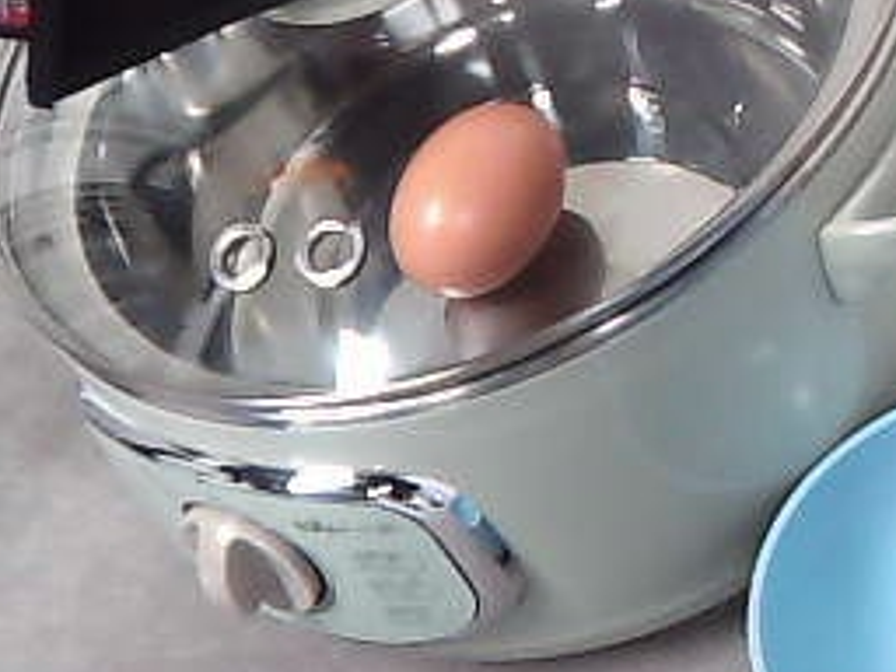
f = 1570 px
Which is more compact in actual size, the egg or the knob?
[a] the knob [b] the egg
[a]
how far and which way, in camera directions (left/right, up/down, forward/back), is the knob @ <253, 568> from the egg @ <484, 180>?
[a] left by 0.057 metres, down by 0.102 metres and back by 0.040 metres [b] left by 0.057 metres, up by 0.102 metres and back by 0.040 metres [c] right by 0.057 metres, down by 0.102 metres and back by 0.040 metres [d] right by 0.057 metres, up by 0.102 metres and back by 0.040 metres
[a]
